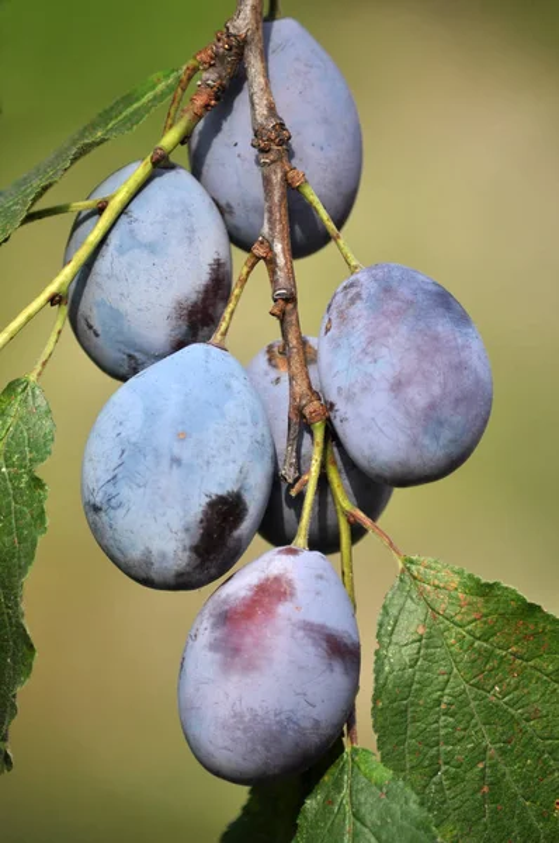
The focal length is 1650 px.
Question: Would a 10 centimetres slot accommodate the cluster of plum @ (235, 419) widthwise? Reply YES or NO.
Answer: YES

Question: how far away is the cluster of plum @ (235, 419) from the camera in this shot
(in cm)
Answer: Roughly 28.4 centimetres.

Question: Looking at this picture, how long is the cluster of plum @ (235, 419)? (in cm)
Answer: It's about 13.0 centimetres long.

